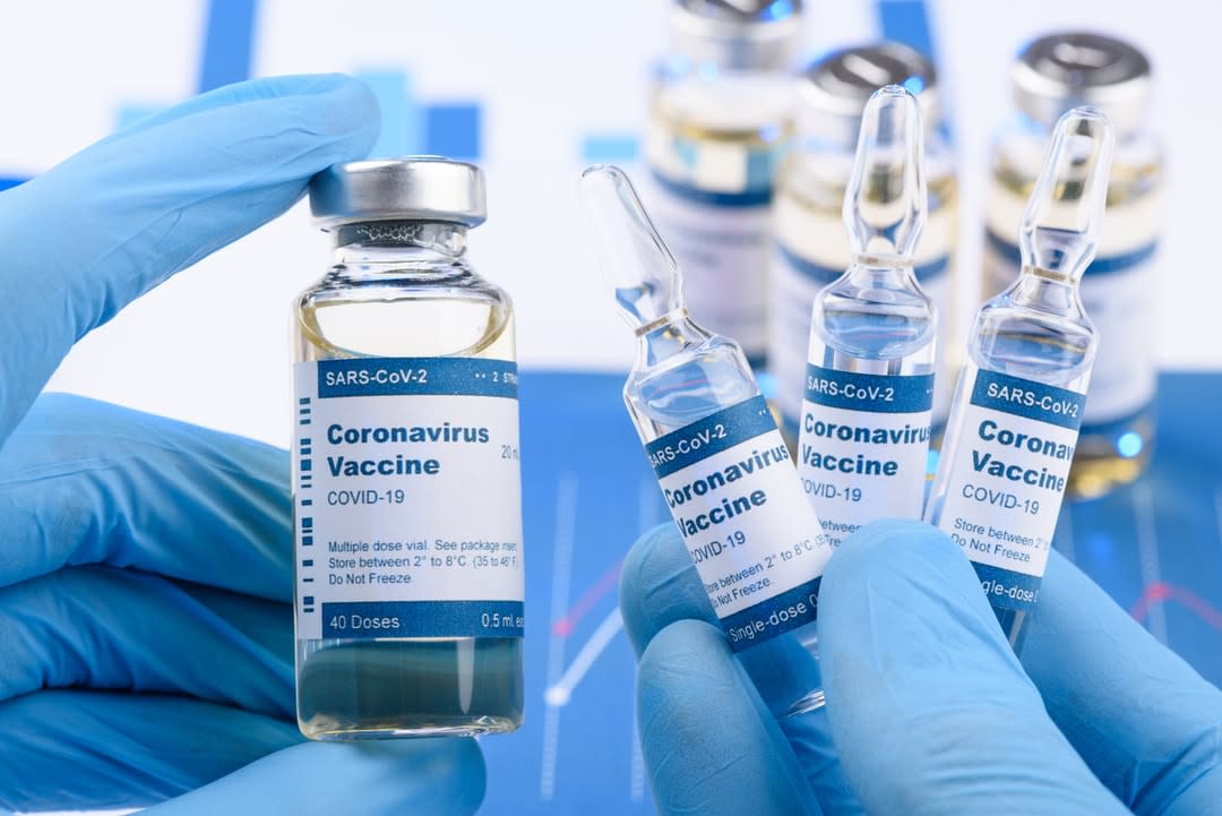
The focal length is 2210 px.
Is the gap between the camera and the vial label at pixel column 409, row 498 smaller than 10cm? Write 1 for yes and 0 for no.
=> 0
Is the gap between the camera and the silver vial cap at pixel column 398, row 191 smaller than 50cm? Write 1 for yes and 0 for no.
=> 1
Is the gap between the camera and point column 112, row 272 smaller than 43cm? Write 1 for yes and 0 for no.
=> 1
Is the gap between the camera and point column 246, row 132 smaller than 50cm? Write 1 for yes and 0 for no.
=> 1
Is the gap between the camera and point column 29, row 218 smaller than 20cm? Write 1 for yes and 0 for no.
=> 0
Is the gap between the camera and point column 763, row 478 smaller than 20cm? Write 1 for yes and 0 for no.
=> 0
